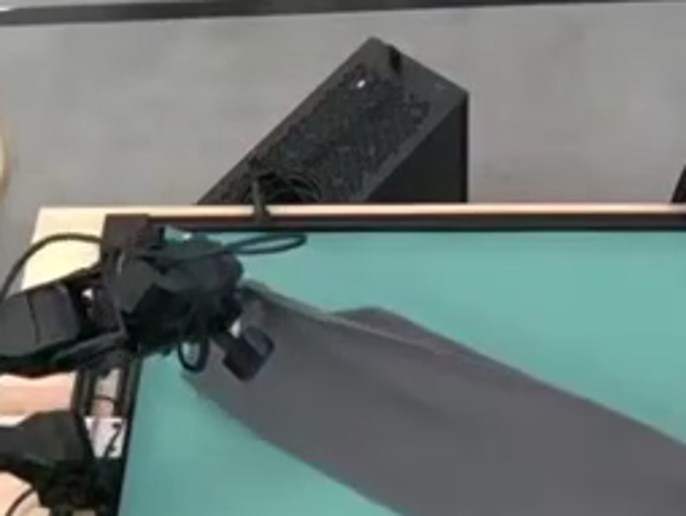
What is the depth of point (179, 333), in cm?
84.1
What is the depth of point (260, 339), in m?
0.870
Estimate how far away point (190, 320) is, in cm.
85.0
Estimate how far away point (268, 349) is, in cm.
87.4
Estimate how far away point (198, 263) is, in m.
0.780
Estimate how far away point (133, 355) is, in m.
0.794
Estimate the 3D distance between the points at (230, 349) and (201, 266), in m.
0.125
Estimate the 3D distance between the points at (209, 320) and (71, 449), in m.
0.210
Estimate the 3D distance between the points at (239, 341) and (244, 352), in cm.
1.2
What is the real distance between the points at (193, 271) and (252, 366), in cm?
14.2
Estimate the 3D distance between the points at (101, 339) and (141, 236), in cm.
17.9
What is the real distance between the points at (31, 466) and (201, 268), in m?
0.307
